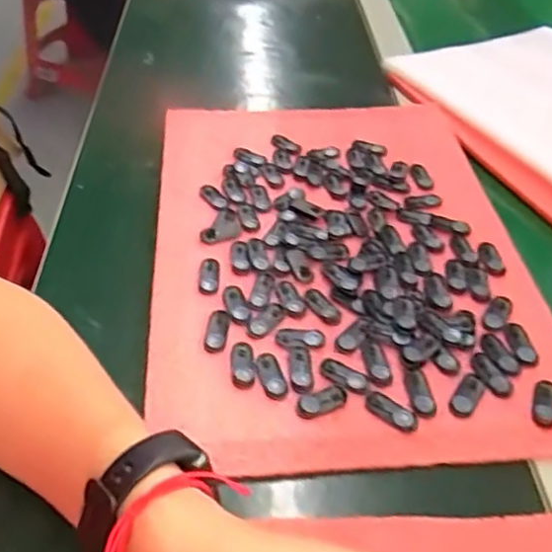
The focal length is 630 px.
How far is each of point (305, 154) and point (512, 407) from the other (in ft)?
0.872

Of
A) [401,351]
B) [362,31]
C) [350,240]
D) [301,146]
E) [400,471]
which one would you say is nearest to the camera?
[400,471]

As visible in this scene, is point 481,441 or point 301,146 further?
point 301,146

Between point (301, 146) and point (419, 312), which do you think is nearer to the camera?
point (419, 312)

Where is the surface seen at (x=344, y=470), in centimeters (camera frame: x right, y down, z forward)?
(3.6, 10.3, 35.6)

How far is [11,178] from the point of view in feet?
2.953

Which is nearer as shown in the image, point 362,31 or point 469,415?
point 469,415

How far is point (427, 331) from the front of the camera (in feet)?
1.349

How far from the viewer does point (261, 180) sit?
0.515 meters

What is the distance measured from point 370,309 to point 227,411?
0.385 ft

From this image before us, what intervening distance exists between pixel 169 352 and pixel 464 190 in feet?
0.910

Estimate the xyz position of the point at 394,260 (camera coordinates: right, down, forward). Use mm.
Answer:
(84, -12, 456)

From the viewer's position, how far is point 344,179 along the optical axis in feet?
1.706

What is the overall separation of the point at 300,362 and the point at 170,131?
0.258 metres

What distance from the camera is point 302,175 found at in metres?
0.525

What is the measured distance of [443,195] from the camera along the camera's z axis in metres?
0.515

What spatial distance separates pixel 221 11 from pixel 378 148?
0.409 metres

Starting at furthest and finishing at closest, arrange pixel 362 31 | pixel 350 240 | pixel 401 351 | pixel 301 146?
pixel 362 31
pixel 301 146
pixel 350 240
pixel 401 351

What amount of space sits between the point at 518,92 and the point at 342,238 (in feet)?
1.071

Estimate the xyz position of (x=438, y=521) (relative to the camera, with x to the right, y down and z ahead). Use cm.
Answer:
(8.1, 12.0, 33.5)

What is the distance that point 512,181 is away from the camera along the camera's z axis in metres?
0.554

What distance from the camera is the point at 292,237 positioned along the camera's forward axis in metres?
0.468

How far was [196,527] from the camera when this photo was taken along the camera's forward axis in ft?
0.769
